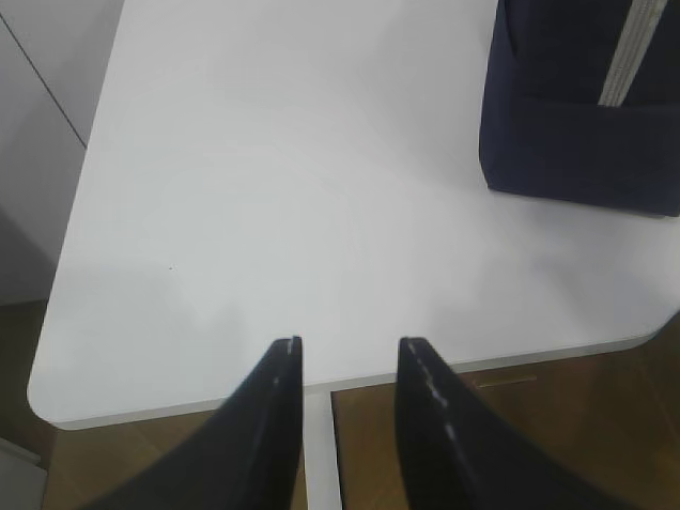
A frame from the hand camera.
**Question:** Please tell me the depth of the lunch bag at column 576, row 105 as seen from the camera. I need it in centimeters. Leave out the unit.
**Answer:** 32.2

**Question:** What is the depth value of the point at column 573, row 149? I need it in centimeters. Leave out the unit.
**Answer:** 34.9

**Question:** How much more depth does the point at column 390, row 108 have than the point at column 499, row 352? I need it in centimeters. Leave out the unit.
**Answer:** 13.9

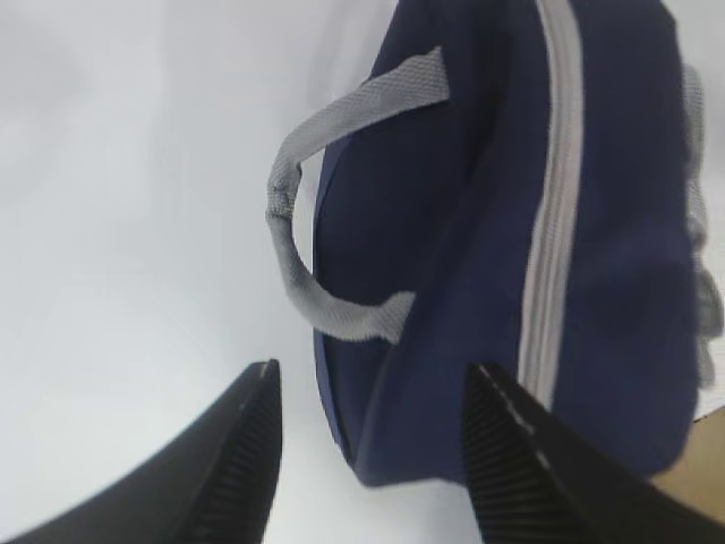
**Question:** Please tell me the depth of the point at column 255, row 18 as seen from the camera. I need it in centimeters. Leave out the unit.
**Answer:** 42.7

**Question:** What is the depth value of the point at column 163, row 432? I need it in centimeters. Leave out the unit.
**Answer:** 38.9

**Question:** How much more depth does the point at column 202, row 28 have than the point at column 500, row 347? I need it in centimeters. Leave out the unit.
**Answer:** 22.3

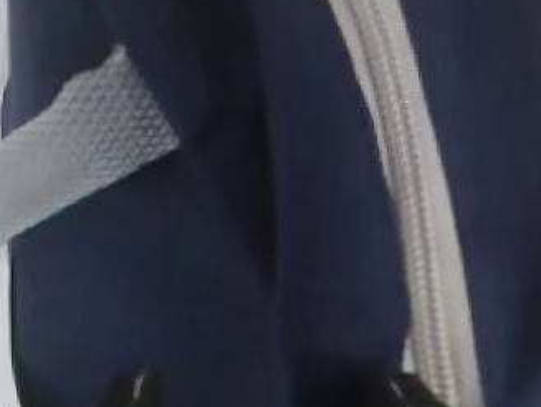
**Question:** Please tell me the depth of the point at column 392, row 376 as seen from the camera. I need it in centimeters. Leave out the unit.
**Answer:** 11.5

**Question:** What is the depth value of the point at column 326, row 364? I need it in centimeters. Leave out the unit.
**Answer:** 11.4

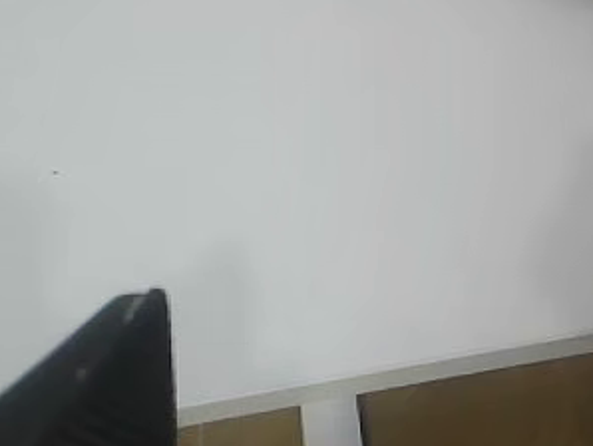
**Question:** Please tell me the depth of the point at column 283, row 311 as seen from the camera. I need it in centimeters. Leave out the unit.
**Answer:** 34.9

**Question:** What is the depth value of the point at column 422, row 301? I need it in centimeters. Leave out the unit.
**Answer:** 34.1

